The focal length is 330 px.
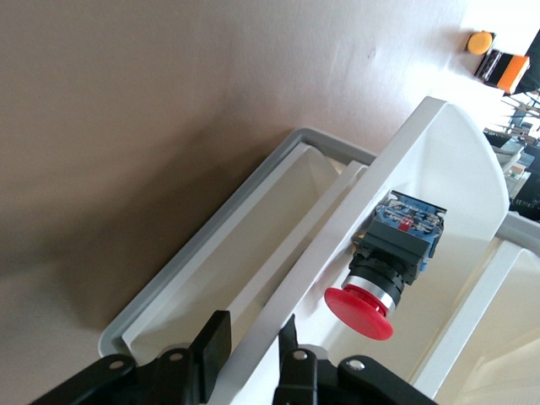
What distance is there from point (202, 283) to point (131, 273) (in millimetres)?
63

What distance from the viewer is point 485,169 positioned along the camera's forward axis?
21.1cm

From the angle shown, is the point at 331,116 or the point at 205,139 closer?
the point at 205,139

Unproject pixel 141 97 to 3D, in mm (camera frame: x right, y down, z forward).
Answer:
(-84, -70, 209)

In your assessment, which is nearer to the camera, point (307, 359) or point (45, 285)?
point (307, 359)

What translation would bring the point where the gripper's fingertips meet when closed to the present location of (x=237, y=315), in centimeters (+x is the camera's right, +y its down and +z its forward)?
(-1.6, 2.0, 8.2)

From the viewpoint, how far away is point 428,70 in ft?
1.779

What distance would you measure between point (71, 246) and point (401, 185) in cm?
22.7

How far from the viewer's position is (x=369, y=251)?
0.564 ft

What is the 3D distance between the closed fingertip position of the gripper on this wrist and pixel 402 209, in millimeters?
104

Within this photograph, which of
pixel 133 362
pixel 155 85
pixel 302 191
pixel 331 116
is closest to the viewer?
pixel 133 362

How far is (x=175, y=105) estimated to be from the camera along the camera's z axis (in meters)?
0.231

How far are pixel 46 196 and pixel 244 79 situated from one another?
16.4cm

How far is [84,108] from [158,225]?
114 mm

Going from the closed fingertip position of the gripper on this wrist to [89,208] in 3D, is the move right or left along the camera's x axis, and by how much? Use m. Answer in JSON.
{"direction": "left", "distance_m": 0.114}

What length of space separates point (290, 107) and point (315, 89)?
0.038 meters

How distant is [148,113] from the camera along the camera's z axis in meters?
0.218

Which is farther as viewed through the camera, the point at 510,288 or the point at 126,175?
the point at 510,288

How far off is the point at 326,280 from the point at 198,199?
15.4cm

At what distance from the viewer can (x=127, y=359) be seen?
11.2 centimetres

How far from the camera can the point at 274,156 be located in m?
0.328

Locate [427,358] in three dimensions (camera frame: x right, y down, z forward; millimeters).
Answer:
(101, 100, 212)

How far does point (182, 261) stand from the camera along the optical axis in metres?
0.293

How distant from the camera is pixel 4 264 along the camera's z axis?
0.649ft

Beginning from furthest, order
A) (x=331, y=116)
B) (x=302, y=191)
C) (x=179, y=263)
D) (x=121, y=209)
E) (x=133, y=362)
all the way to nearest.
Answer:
(x=331, y=116) → (x=302, y=191) → (x=179, y=263) → (x=121, y=209) → (x=133, y=362)

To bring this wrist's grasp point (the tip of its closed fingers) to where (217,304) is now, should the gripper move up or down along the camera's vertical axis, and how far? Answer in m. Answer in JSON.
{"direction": "down", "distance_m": 0.034}

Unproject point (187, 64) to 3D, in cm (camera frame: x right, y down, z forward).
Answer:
(-5.8, -9.6, 22.1)
